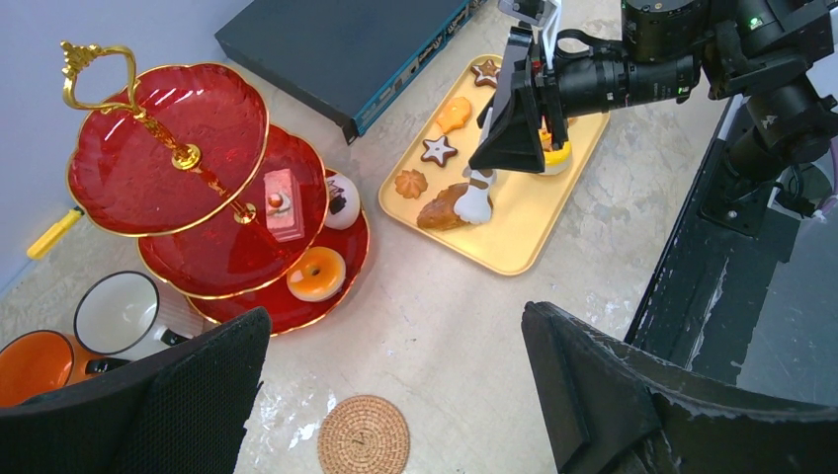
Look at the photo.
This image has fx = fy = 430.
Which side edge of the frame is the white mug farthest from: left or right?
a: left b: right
b: right
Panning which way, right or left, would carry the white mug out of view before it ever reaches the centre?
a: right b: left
a: right
